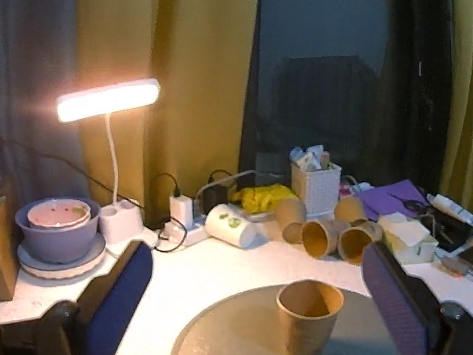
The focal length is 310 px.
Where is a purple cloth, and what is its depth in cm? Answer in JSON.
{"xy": [380, 200], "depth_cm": 75.3}
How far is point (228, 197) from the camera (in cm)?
73.0
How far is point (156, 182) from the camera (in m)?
0.630
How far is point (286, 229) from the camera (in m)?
0.618
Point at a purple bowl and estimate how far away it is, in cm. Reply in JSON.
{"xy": [51, 244], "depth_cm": 41.8}
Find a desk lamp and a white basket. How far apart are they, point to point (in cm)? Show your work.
Desk lamp: at (130, 95), depth: about 41.8 cm
White basket: at (317, 189), depth: about 74.0 cm
Gap across the image: about 36.6 cm
Depth gap = 74.0 - 41.8 = 32.2 cm
Total distance = sqrt(gap across the image^2 + depth gap^2) = sqrt(36.6^2 + 32.2^2) = 48.7 cm
